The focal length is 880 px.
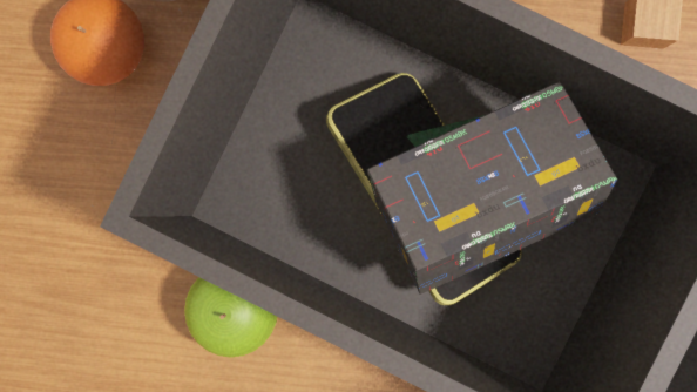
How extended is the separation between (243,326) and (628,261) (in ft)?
0.832

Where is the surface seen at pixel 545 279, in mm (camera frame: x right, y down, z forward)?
(138, 59, 621)

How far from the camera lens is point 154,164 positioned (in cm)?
46.1

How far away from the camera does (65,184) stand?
63.3cm

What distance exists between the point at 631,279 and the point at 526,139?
0.390 ft

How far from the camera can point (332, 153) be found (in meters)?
0.626

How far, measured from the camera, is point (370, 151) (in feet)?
1.919

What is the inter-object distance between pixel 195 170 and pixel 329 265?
12.2 cm

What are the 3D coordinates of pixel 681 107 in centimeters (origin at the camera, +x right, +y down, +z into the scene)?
(16.9, -4.5, 45.6)

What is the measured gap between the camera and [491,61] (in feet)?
1.824

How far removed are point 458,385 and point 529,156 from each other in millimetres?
139

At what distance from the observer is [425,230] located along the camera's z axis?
1.642ft

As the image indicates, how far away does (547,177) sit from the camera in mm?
502

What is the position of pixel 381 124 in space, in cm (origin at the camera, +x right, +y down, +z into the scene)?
(2.2, -4.8, 59.3)

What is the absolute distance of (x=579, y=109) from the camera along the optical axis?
56.9 centimetres

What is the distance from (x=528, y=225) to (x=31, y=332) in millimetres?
365

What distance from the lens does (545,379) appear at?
2.032 ft
